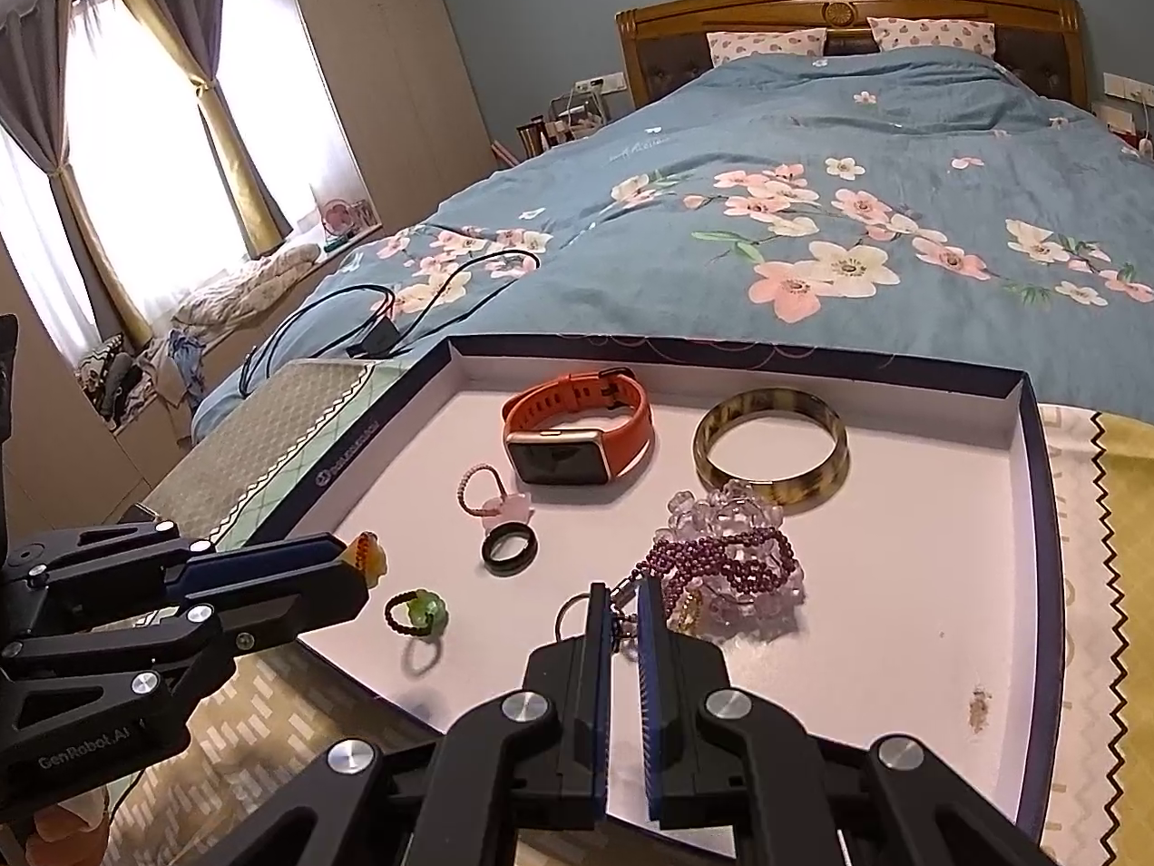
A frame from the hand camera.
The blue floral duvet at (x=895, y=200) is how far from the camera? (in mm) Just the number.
610
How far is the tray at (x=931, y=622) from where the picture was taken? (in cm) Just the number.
14.9
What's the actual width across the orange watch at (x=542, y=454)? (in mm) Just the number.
61
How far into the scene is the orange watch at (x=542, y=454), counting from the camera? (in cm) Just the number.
22.5
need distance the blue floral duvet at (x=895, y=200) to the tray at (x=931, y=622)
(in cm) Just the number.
66.3
